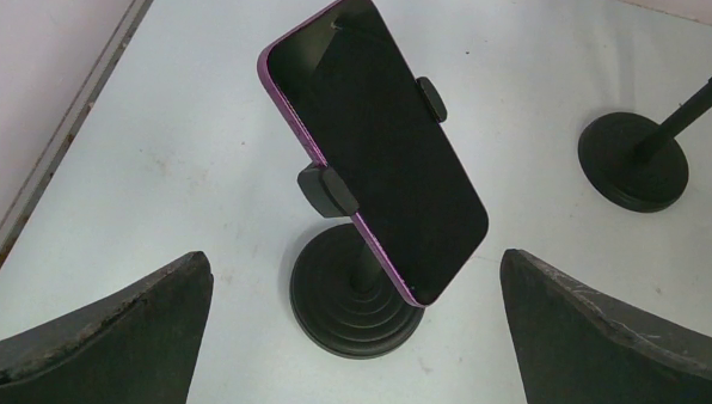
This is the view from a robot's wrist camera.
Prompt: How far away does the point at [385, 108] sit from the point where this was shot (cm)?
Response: About 24.4 cm from the camera.

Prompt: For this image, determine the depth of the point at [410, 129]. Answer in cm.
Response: Looks like 25.3 cm.

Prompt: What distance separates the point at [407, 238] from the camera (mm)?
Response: The camera is 250 mm from the point at [407, 238].

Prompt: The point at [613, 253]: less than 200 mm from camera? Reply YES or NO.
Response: NO.

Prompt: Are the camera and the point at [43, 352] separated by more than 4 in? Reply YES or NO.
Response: NO.

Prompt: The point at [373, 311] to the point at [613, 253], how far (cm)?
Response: Roughly 24.0 cm.

